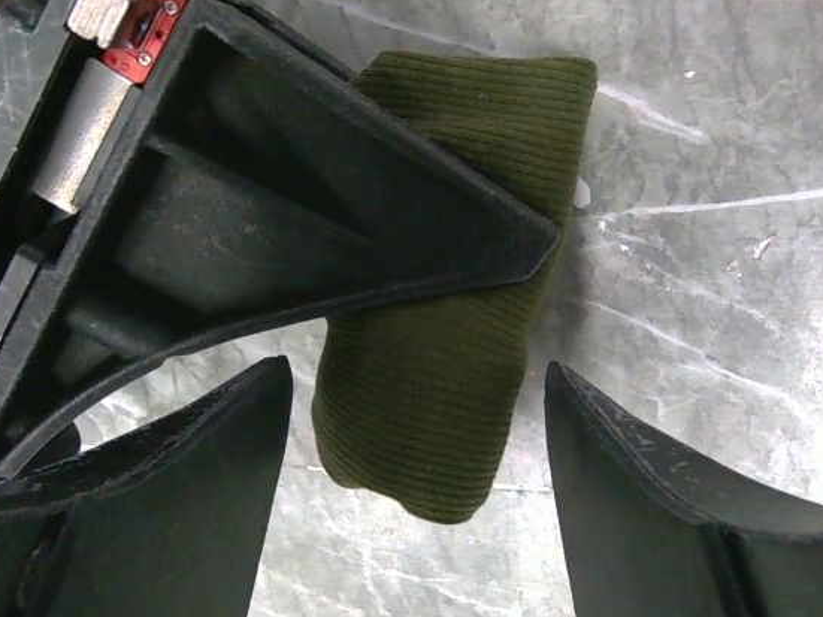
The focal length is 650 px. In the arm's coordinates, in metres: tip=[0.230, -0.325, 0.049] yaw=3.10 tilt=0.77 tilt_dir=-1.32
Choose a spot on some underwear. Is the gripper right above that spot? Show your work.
Underwear: pixel (448, 386)
Spot straight below the gripper: (417, 375)
Offset right in the picture ≈ 0.009 m
Offset up in the picture ≈ -0.001 m
Picture right, in the arm's axes = (cos(yaw), sin(yaw)) = (cos(3.10), sin(3.10)) = (-0.999, 0.042)
Picture up, in the arm's axes = (-sin(yaw), cos(yaw)) = (-0.042, -0.999)
Move = offset right × picture right + offset up × picture up = 0.009 × (-0.999, 0.042) + (-0.001) × (-0.042, -0.999) = (-0.009, 0.001) m
Target = tip + move = (0.230, -0.325) + (-0.009, 0.001) = (0.221, -0.324) m
Distance to move = √((-0.009)² + 0.001²) = 0.009 m
Lined up (within 0.02 m)? 0.009 < 0.02, so yes
